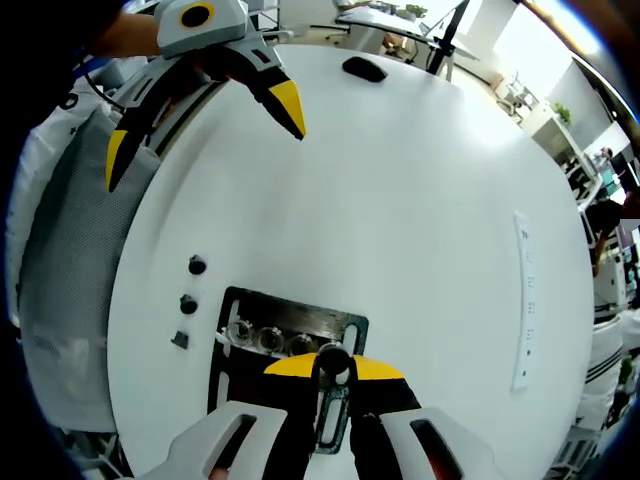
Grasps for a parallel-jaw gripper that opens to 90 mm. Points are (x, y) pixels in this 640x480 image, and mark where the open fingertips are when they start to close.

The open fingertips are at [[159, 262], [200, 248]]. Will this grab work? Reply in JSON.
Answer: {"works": false, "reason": "misses"}

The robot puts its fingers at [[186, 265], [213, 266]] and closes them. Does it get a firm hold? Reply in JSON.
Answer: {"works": true}

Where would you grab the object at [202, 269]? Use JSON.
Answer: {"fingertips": [[191, 285], [207, 248]]}

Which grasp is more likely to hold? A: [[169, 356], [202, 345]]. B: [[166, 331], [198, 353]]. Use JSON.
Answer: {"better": "B", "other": "slips"}

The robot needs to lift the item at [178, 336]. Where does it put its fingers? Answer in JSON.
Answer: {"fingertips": [[166, 344], [199, 335]]}

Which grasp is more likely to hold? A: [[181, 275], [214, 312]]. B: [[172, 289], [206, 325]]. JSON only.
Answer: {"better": "B", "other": "slips"}

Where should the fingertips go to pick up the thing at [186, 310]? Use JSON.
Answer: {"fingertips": [[188, 324], [190, 283]]}

